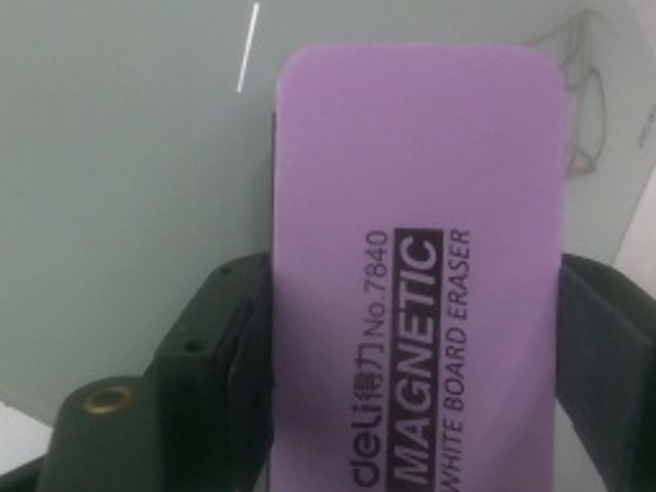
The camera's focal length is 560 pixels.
Pixel (x=139, y=57) vs pixel (x=165, y=365): is the first one farther from the camera?

Yep.

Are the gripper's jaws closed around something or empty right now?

The jaws are on either side of an object, seemingly holding it between them.

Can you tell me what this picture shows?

A purple Deli magnetic whiteboard eraser sits between two dark gripper fingers, in front of a greyish surface with some faint dark pen marks on it.

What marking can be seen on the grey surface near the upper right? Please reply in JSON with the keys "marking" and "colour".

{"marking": "sketchy hand-drawn lines", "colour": "dark grey"}

From the camera's point of view, is pixel (x=608, y=226) or the purple eraser located at (x=411, y=301) farther away?

Pixel (x=608, y=226).

distance from camera to pixel (x=534, y=44)?

~6.7 inches.

